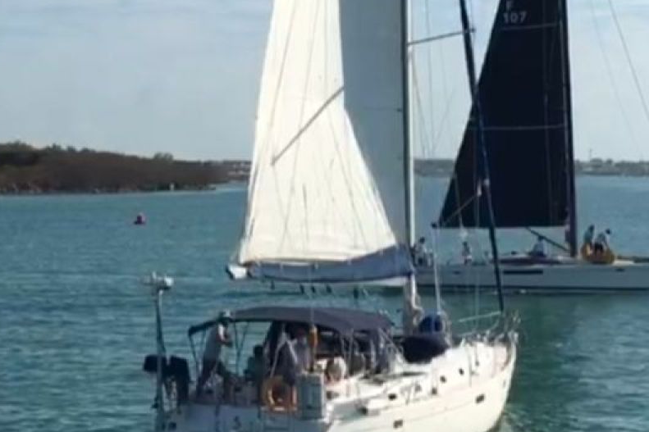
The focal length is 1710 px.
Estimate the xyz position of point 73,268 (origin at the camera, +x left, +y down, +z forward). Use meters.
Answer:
(11.72, 2.45, 79.92)

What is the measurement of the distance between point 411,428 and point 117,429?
294 inches

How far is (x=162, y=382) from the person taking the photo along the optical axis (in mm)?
25878

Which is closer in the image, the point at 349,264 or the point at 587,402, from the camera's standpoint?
the point at 349,264

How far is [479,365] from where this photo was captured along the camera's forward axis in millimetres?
29869

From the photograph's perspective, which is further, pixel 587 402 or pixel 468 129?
pixel 468 129

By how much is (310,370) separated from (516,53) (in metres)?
33.0

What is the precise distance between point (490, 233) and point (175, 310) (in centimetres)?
2239

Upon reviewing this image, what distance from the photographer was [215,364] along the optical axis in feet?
86.1

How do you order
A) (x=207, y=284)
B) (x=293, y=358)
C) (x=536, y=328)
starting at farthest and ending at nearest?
(x=207, y=284), (x=536, y=328), (x=293, y=358)

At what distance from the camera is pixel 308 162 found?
2883cm

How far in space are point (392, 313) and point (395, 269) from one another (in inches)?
895

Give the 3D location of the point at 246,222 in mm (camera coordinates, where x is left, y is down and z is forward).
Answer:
(1280, 108, 28059)

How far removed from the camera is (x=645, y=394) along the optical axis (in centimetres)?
3692

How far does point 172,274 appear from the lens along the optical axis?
75397mm

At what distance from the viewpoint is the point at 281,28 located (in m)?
28.7

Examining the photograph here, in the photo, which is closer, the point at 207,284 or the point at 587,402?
the point at 587,402

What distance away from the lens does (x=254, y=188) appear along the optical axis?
28.1 metres

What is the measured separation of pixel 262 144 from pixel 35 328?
81.3 ft

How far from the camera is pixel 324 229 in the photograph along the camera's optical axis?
28960mm

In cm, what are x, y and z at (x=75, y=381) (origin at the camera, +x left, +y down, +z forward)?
(567, 378, 3904)

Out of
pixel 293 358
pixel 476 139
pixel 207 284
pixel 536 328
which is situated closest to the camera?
pixel 293 358

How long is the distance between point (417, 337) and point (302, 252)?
2.60m
